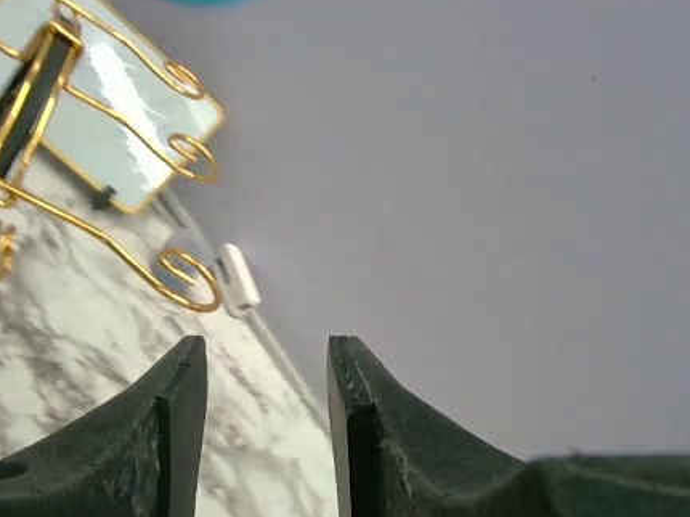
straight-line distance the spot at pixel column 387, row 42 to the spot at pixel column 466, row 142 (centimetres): 15.3
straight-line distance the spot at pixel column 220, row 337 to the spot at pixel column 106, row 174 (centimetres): 24.2
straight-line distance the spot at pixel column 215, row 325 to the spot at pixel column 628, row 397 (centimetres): 47.1
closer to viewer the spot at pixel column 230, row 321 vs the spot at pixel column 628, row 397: spot at pixel column 628, row 397
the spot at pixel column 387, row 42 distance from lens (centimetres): 75.3
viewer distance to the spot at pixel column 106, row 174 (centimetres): 74.7
